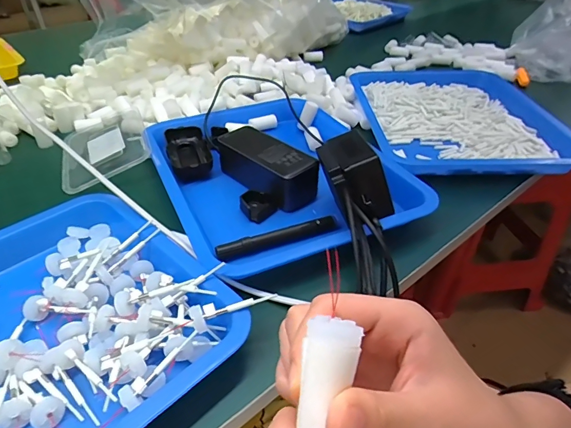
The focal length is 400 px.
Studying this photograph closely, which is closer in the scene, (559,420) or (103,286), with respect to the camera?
(559,420)

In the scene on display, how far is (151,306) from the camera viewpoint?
31.3 cm

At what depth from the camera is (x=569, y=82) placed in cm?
78.7

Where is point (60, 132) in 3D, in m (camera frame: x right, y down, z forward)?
(-0.351, -0.127, 0.611)

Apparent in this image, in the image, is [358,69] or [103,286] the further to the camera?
[358,69]

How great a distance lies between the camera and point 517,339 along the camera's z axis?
1248mm

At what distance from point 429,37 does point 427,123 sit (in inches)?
16.91

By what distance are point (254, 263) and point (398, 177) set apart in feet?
0.664

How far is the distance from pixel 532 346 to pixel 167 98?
1.242 metres

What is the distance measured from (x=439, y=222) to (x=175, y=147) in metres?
0.389

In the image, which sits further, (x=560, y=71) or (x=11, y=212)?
(x=560, y=71)

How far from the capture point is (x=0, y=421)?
0.832 ft

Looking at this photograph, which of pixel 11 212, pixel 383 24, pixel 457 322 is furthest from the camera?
pixel 457 322

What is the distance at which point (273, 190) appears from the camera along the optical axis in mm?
467

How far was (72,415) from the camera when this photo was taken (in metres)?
0.270

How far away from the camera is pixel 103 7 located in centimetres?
87.4

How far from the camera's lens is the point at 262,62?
759mm

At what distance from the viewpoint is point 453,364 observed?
0.185 metres

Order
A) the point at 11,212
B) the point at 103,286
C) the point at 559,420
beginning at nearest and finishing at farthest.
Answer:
the point at 559,420
the point at 103,286
the point at 11,212

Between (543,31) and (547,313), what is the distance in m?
0.904

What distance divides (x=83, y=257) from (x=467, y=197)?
19.13 inches

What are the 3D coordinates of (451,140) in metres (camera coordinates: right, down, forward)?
(0.236, -0.105, 0.590)

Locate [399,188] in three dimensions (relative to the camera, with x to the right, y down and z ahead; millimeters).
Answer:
(129, -30, 471)
